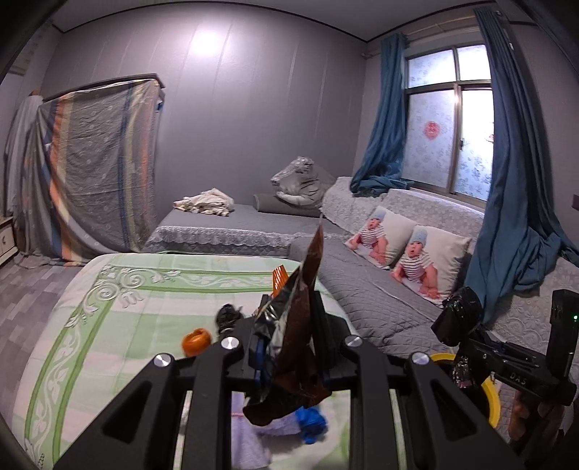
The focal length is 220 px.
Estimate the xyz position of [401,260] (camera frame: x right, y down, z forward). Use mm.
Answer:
(635, 82, 1153)

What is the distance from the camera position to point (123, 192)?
1.42 m

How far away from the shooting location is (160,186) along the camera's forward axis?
1.96 metres

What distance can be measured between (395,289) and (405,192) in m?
0.88

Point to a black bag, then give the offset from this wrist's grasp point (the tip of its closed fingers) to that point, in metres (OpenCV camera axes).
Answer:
[226, 315], offset (-0.122, 0.099, 0.275)

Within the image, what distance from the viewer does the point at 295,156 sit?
231.4cm

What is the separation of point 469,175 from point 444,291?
113.1 cm

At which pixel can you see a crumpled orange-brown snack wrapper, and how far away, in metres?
[300,325], 0.092 metres

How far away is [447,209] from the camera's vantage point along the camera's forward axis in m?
1.13

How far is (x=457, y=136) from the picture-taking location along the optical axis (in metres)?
1.30

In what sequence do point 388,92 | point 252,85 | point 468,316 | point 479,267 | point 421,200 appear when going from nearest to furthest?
point 468,316 < point 479,267 < point 421,200 < point 388,92 < point 252,85

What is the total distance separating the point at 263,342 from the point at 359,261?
126.5 cm

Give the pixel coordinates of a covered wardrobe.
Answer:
(94,166)

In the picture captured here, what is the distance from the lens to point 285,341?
8.3cm

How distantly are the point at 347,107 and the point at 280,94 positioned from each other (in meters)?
0.84

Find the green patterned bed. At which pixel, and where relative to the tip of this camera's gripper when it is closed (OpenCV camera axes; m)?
(119, 318), offset (-0.357, 0.118, 0.218)

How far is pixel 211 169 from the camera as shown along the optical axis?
2.09 m

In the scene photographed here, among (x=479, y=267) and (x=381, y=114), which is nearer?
(x=479, y=267)

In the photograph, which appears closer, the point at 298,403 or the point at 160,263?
the point at 298,403

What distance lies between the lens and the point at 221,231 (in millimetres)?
1401

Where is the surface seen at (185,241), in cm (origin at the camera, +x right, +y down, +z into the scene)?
(-67.2, -2.8, 131.8)
